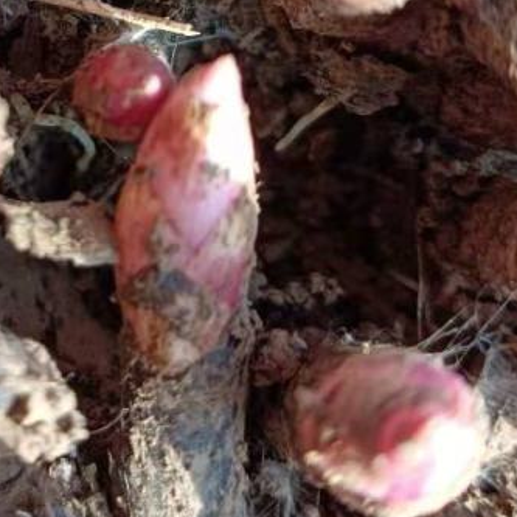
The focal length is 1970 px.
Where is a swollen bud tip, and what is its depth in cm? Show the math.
Pixel: (188, 219)
Edges: (168, 373), (211, 64)
Size in pixels = √((211 - 168)² + (373 - 64)²) = 312 px
Real size ≈ 3.6 cm
Distance from the camera = focal length × real size / size in pixels = 1970 × 3.6 / 312 = 22.7 cm
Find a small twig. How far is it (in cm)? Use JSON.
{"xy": [106, 11], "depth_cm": 25.6}
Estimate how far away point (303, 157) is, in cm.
27.8
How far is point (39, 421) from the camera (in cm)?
22.4
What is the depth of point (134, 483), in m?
0.244
